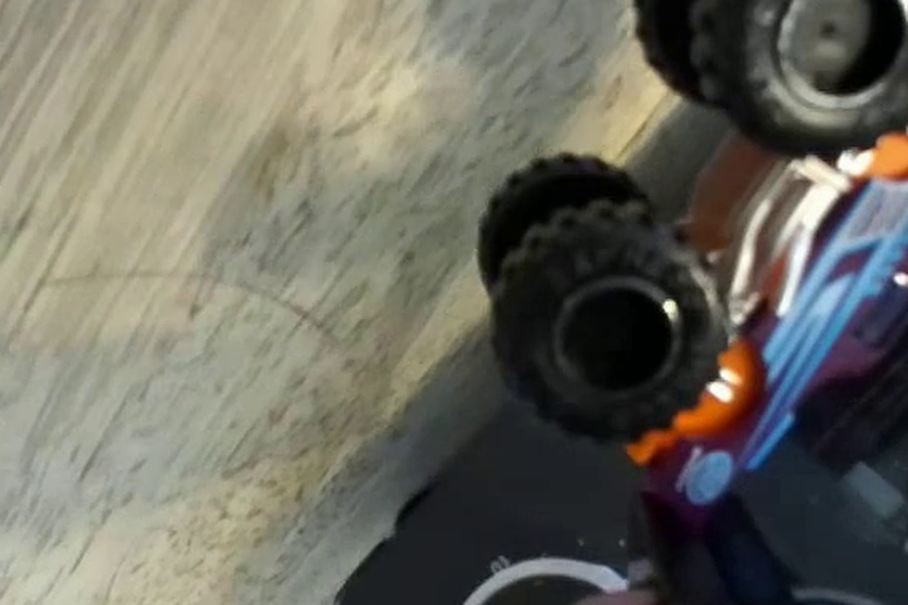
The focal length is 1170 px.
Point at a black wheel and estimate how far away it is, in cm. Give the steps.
Location: (611, 337)
Edge pixels: (514, 254), (698, 398)
Apparent size = √((698 - 514)² + (398 - 254)²) = 234 px
Real size ≈ 2.7 cm
Depth = focal length · real size / apparent size = 1170 · 2.7 / 234 = 13.5 cm
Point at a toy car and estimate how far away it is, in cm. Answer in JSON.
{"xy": [675, 329], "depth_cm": 13.3}
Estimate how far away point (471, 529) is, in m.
0.225
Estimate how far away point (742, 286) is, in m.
0.138
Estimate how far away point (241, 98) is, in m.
0.166
